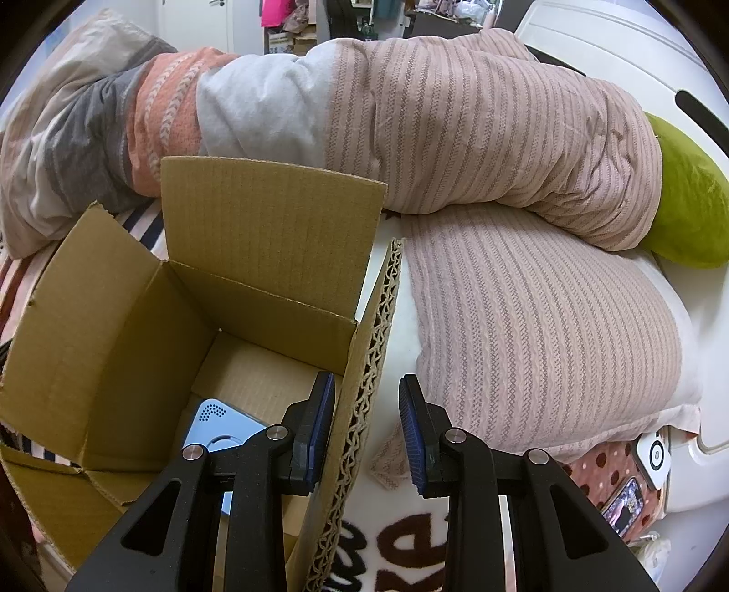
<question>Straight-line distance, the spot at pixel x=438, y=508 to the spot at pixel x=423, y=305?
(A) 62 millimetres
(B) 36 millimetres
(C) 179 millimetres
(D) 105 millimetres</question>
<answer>C</answer>
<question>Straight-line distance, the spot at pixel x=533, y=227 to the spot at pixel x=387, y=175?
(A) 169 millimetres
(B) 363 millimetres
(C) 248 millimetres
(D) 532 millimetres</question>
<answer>A</answer>
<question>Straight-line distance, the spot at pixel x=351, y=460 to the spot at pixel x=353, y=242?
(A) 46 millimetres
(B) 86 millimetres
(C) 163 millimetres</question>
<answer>B</answer>
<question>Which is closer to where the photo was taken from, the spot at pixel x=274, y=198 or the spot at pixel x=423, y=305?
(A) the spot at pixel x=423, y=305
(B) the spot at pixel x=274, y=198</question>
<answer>B</answer>
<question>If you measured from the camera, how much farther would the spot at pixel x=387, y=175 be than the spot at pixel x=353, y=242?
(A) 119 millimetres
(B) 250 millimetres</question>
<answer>A</answer>
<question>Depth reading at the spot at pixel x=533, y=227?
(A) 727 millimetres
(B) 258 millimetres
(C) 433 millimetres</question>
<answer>B</answer>
